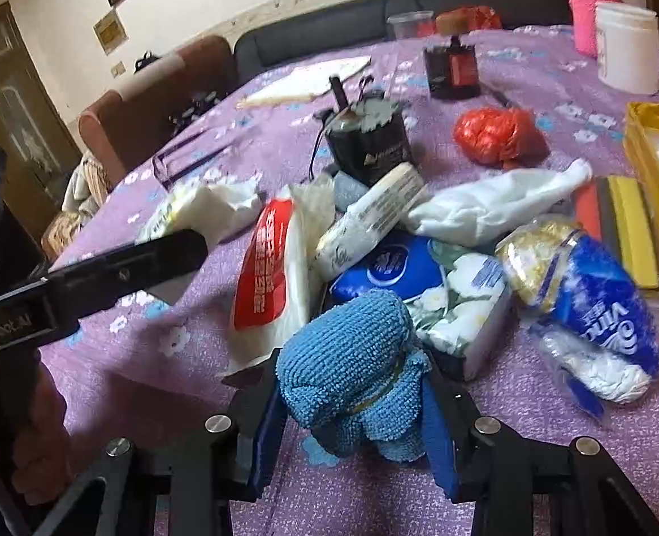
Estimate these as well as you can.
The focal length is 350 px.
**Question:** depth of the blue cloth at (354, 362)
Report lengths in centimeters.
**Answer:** Its depth is about 9.7 centimeters.

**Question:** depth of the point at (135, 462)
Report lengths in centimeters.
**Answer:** Its depth is about 6.5 centimeters.

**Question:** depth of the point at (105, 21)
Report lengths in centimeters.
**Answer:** Its depth is about 162.6 centimeters.

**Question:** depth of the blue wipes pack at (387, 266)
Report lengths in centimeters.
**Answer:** Its depth is about 15.8 centimeters.

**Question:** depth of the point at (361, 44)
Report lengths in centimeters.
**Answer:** Its depth is about 129.7 centimeters.

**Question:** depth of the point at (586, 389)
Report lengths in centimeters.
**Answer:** Its depth is about 9.8 centimeters.

